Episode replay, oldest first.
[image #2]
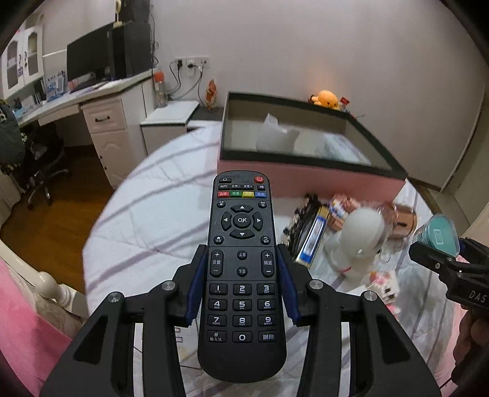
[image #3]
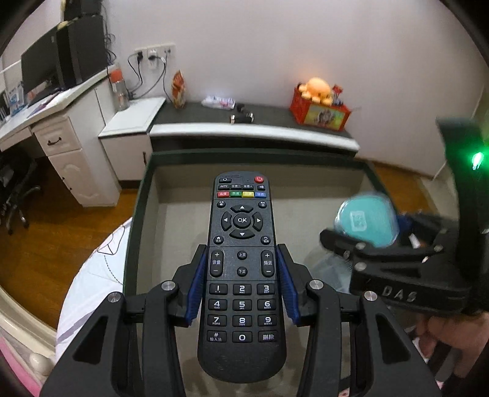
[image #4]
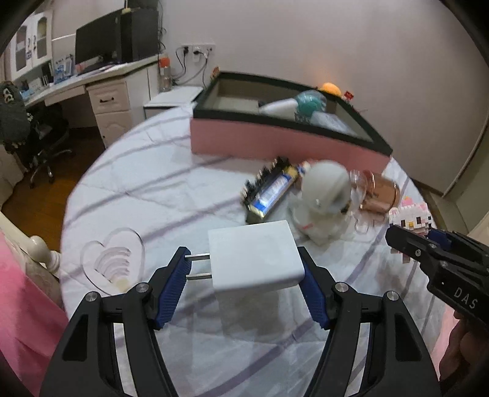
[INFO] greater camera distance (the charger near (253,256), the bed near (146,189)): The bed
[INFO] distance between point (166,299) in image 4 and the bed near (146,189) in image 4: 5in
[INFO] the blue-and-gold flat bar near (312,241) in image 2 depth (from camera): 6in
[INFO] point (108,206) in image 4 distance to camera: 6in
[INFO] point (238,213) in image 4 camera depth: 7in
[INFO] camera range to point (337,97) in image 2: 45in
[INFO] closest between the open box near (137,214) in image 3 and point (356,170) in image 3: The open box near (137,214) in image 3
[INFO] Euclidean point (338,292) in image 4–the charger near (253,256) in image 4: 2in
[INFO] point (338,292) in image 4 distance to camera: 3in
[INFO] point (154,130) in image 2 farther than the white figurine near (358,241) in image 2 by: 34in
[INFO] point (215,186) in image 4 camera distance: 7in
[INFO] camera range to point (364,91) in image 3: 38in
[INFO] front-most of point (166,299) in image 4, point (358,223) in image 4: Point (166,299) in image 4
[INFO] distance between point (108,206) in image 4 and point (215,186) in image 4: 4in
